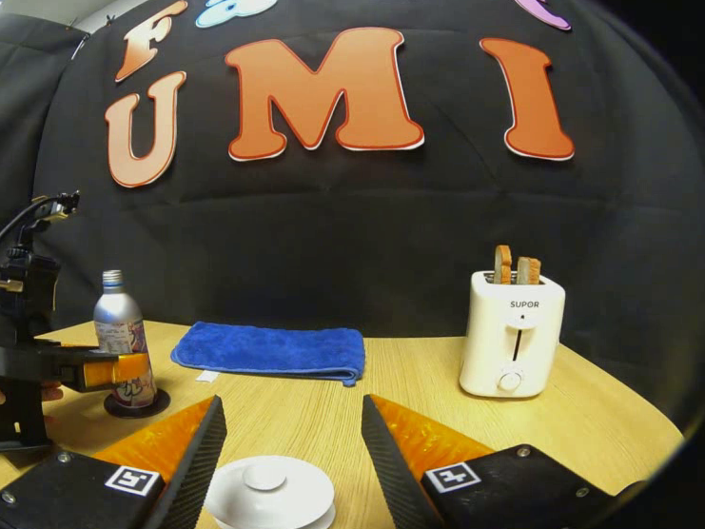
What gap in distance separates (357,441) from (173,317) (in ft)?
1.888

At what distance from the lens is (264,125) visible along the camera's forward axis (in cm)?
51.0

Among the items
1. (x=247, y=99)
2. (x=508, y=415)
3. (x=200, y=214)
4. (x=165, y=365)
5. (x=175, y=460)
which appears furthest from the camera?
(x=200, y=214)

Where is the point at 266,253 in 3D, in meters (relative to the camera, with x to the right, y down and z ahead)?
(-0.165, -0.025, 0.569)

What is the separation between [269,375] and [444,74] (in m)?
0.669

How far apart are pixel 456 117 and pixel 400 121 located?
4.13 inches

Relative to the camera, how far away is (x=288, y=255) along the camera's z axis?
56.5cm

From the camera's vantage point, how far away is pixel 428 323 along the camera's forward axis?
56.7 cm

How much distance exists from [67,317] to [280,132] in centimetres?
87.2

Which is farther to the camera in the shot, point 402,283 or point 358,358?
point 402,283

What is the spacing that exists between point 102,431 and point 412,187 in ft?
2.028

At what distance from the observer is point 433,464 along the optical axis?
0.272ft

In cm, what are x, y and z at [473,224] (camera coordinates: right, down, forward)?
(21.8, -8.0, 50.6)

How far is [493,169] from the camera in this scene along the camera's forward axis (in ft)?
1.556

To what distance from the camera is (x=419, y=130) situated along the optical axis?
47.7 centimetres

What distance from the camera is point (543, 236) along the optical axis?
0.484 m

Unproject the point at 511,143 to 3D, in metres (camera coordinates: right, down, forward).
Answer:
(0.298, -0.240, 0.449)

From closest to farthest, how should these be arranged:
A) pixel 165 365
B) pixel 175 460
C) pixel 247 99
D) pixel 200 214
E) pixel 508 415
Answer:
pixel 175 460 → pixel 508 415 → pixel 165 365 → pixel 247 99 → pixel 200 214

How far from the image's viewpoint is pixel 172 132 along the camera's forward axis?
0.533m

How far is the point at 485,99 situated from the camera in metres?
0.438

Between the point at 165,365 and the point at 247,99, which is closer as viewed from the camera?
the point at 165,365

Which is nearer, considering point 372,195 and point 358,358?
point 358,358

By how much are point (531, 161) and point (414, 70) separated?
0.912 feet
